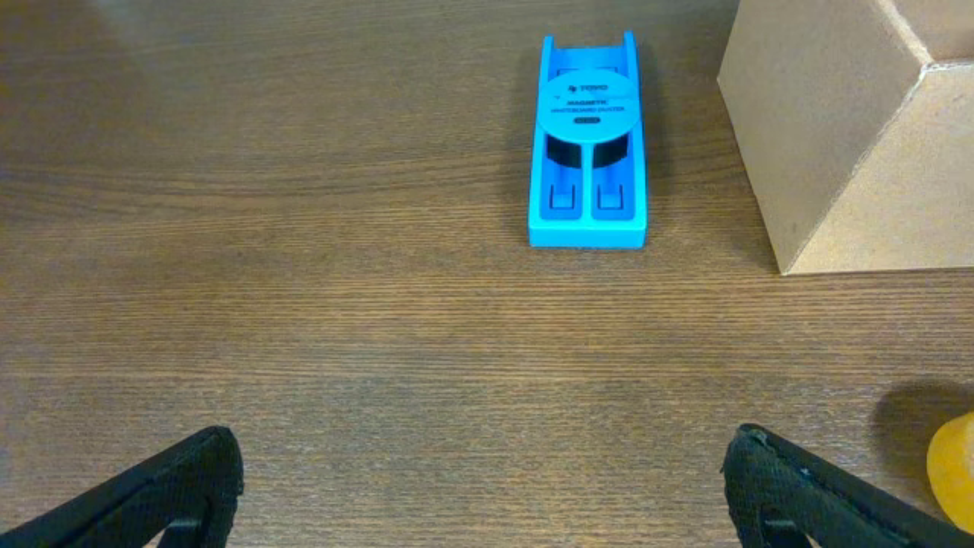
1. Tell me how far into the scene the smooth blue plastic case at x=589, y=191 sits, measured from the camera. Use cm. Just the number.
22.6
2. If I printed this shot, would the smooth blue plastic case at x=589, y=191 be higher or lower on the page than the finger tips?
higher
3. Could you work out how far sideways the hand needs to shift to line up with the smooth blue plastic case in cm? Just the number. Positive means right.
+4.7
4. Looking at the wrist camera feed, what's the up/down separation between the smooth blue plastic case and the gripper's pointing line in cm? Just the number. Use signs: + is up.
+0.7
